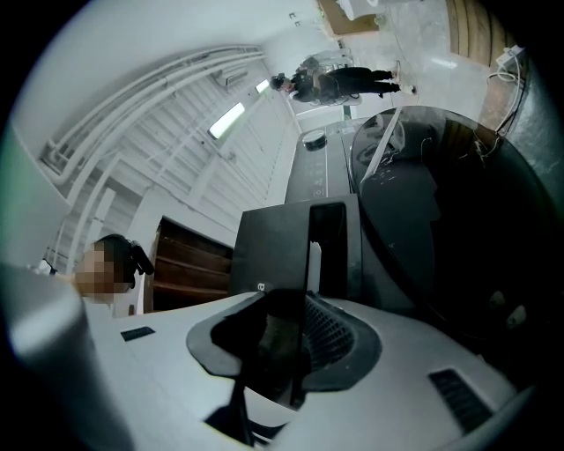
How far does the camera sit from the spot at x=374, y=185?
Its depth is about 16.6 cm.
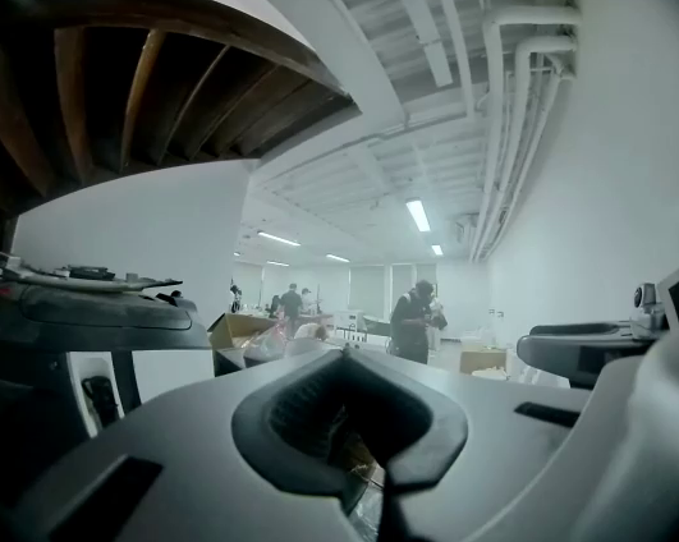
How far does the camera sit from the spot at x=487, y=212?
Its depth is about 245.2 cm.
